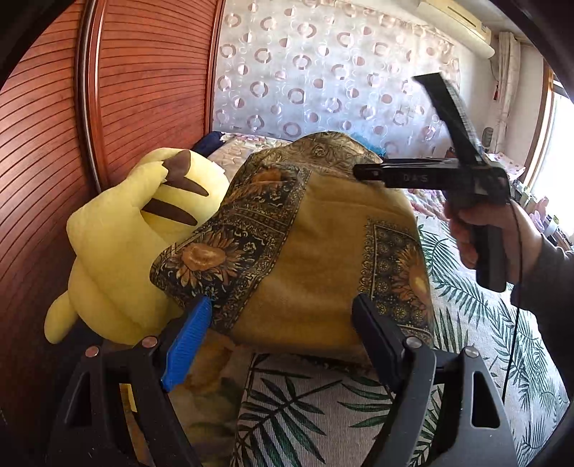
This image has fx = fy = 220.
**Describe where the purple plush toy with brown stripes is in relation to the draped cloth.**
The plush toy with brown stripes is yellow, not purple, and it is to the left of the draped cloth.

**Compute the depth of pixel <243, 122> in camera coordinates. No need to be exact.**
1.7m from the camera.

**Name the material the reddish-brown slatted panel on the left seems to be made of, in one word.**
Wood

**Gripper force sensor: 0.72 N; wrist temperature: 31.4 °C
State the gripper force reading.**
The gripper force reading is 0.72 N.

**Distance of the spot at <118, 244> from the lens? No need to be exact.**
The spot at <118, 244> sits about 0.2m away.

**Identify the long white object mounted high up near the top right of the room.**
It is an air conditioner.

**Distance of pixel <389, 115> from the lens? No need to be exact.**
About 1.5m.

